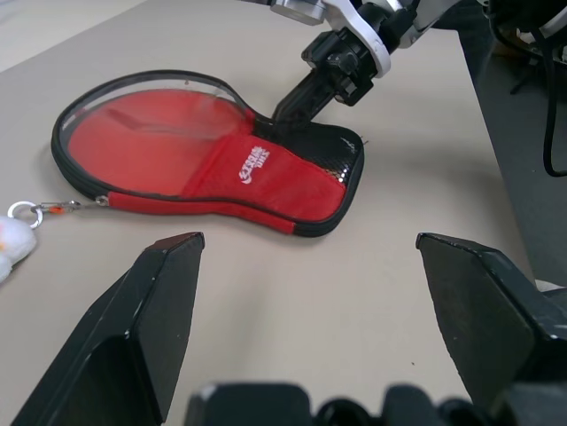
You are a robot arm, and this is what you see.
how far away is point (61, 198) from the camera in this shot 27.0 centimeters
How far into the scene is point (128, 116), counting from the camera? 33.0 centimeters
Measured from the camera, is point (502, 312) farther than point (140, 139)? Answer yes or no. no
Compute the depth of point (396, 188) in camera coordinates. 30.6 centimeters
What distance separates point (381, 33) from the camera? 27.8 centimeters
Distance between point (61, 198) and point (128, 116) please 10.4 centimeters
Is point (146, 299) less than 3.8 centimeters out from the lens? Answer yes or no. no
